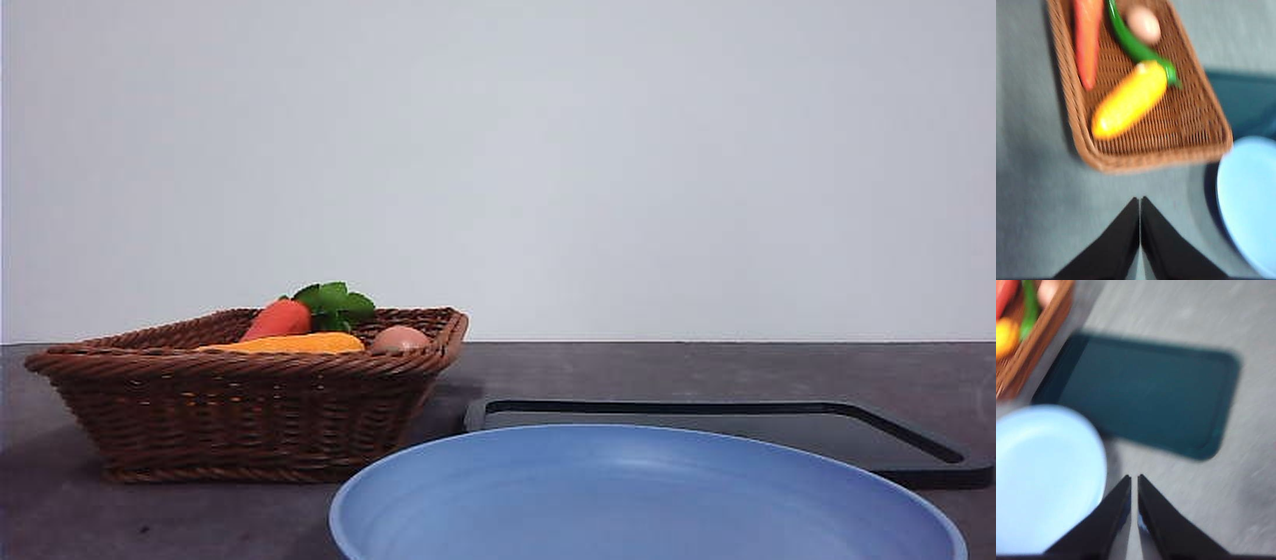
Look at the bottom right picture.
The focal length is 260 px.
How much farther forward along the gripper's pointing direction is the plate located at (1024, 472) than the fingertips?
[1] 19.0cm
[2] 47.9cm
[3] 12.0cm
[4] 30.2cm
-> [1] 19.0cm
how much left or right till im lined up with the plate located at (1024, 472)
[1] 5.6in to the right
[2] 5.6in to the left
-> [2] 5.6in to the left
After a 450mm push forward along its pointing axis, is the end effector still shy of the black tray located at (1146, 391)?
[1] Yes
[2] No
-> [2] No
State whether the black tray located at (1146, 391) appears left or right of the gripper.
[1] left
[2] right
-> [2] right
